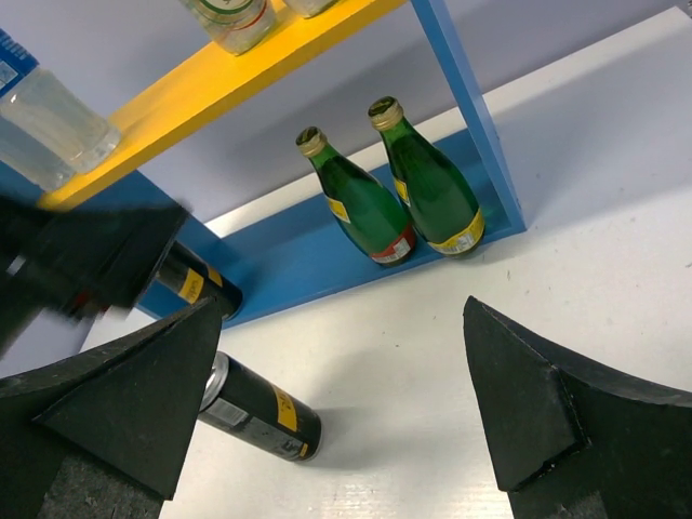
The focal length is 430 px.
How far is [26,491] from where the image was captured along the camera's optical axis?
6.8 centimetres

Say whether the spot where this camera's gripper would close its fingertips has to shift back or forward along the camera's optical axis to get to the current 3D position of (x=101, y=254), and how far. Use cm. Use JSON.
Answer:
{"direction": "forward", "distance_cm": 10.0}

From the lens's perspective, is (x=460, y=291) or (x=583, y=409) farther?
(x=460, y=291)

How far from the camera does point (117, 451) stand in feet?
0.289

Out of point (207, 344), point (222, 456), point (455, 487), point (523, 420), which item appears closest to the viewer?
point (523, 420)

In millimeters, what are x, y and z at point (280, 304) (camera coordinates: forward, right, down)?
(577, -101, 64)

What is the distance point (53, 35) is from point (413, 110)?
52.9 cm

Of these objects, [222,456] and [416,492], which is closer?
[416,492]

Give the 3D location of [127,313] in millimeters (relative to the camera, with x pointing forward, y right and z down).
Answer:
(261, -141, 34)

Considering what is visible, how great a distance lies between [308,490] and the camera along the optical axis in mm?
408

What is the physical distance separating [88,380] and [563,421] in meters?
0.088

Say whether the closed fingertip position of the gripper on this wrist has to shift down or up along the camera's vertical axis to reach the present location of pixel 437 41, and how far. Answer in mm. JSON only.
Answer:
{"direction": "up", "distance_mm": 171}

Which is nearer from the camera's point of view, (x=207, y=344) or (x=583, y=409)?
(x=583, y=409)

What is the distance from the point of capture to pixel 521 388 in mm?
95

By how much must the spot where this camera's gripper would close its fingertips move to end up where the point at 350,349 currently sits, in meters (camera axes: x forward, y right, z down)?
(0.331, 0.001, 0.086)

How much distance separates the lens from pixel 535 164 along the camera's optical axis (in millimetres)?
493

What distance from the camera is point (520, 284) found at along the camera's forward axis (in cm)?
41.5

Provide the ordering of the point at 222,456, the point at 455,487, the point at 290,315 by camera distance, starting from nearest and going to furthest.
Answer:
the point at 455,487, the point at 222,456, the point at 290,315

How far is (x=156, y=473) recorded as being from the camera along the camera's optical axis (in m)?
0.105

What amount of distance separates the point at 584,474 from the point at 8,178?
2.013 feet

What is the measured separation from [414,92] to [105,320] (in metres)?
0.742

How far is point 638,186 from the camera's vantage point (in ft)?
1.339

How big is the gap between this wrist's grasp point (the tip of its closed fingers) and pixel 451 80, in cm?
24.4

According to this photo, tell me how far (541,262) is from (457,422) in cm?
17.4

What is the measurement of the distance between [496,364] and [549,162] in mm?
438

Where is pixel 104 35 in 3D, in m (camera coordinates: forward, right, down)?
(0.591, -0.352, -0.313)

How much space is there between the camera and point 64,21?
580 mm
